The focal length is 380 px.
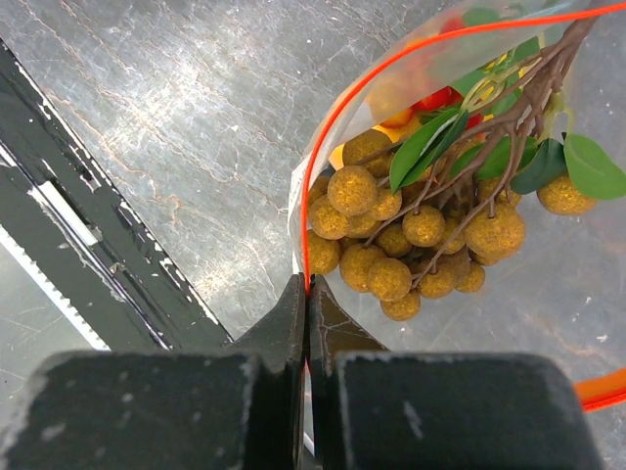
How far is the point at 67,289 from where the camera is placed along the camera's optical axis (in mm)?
376

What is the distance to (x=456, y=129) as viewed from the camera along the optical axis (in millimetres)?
153

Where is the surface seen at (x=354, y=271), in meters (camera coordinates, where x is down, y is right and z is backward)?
(0.018, 0.021, -0.196)

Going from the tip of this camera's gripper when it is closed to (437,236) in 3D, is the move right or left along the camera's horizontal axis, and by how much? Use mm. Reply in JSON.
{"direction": "right", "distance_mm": 61}

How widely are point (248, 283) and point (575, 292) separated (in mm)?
324

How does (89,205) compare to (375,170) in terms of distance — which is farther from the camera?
(89,205)

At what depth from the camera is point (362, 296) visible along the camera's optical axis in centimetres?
37.8

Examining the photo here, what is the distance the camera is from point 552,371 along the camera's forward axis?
3.4 centimetres

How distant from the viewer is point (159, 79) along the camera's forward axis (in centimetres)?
32.8

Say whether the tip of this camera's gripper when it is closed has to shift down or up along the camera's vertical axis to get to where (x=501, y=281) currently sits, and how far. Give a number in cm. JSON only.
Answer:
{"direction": "down", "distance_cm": 2.8}

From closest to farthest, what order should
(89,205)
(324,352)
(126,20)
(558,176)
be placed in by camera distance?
1. (324,352)
2. (558,176)
3. (126,20)
4. (89,205)

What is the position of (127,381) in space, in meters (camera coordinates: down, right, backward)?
(0.013, -0.016, -0.033)

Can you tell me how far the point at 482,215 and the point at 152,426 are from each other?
0.172 m

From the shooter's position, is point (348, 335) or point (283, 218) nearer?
point (348, 335)

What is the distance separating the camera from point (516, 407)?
0.031 meters

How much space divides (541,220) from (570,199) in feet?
0.678

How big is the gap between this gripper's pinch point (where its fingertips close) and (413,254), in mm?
70

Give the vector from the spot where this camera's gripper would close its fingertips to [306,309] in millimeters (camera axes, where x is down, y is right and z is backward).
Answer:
(4, 0, 40)

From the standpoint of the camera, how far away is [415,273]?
0.628 ft

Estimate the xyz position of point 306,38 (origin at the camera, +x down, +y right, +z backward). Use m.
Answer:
(-0.166, -0.005, -0.319)

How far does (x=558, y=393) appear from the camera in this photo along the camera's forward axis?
0.032 m

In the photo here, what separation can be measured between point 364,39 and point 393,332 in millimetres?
274

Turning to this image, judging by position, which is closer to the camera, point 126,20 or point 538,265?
point 126,20

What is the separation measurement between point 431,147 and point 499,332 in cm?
29.9

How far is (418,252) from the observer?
0.635 feet

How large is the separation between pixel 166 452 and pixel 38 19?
413 mm

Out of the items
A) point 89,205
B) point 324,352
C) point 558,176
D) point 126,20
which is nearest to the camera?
point 324,352
